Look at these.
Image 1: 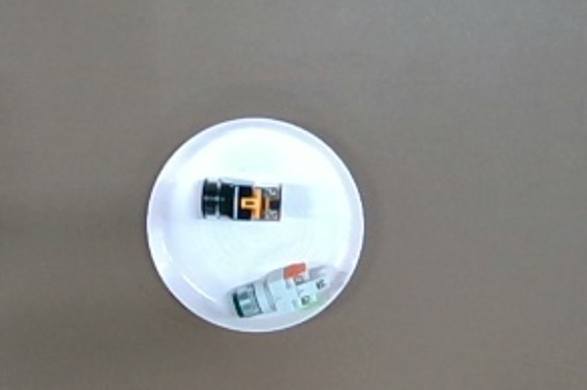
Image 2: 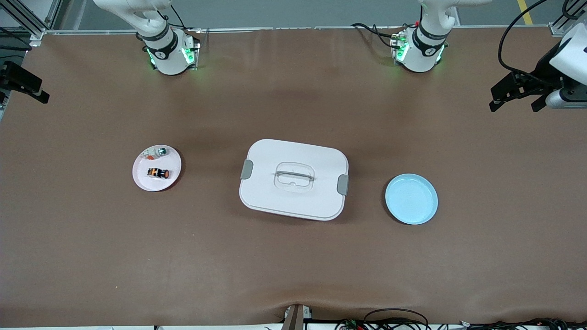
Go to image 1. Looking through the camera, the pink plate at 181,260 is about 0.678 m away.
